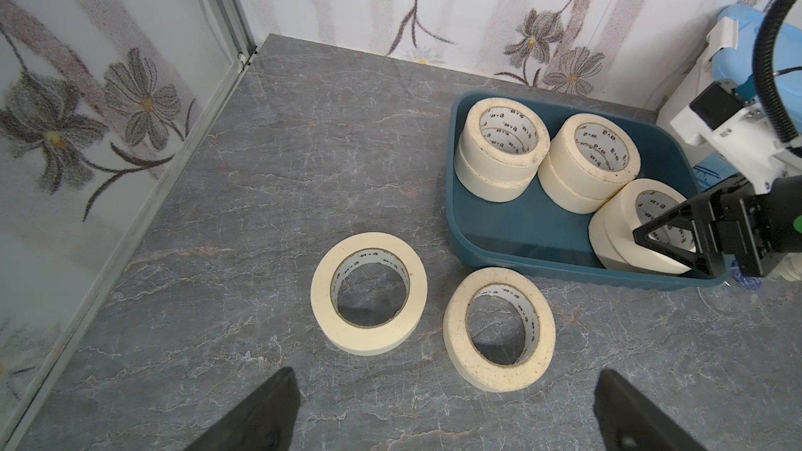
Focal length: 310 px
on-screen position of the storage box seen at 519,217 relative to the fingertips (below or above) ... above
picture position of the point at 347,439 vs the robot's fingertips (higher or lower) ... lower
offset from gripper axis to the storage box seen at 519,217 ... right 107 millimetres / down 111 millimetres
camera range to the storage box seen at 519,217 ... 426 millimetres
